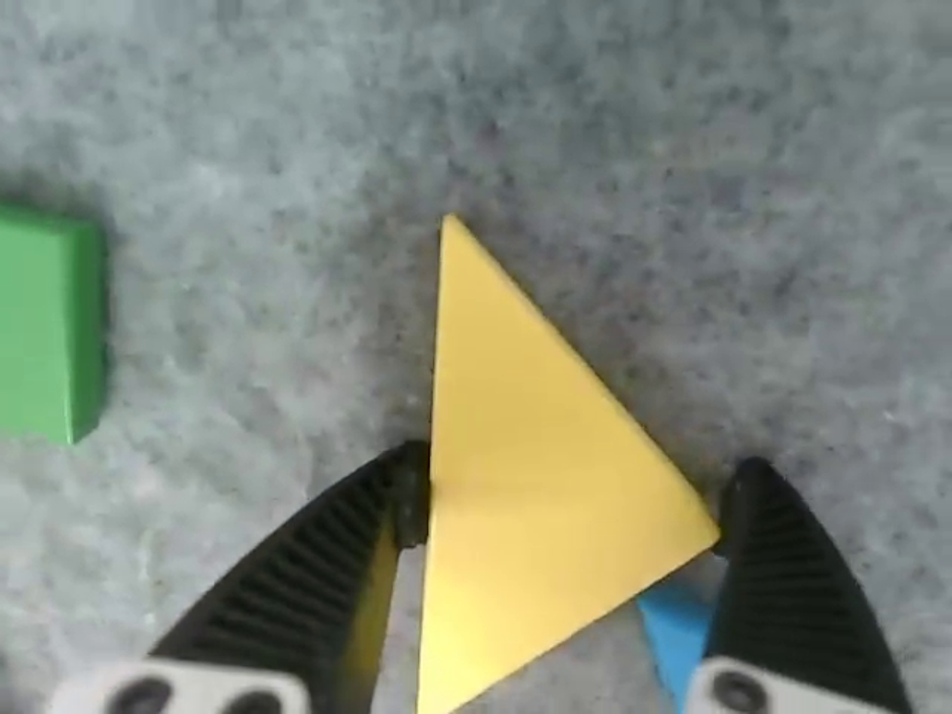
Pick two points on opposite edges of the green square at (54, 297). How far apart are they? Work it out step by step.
True span ≈ 3.6 cm
Edge pixels: (54, 214), (54, 441)
Span in pixels = 441 − 214 = 227 px
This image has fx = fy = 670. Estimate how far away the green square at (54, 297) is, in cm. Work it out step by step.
Distance from the camera = focal length × true span ÷ span in pixels = 670 × 3.6 ÷ 227 = 10.6 cm
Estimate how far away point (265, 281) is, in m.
0.108
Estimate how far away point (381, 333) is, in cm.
11.1
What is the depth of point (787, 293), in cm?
10.6
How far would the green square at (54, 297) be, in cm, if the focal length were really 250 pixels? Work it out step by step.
Distance from the camera = focal length × true span ÷ span in pixels = 250 × 3.6 ÷ 227 = 4.0 cm
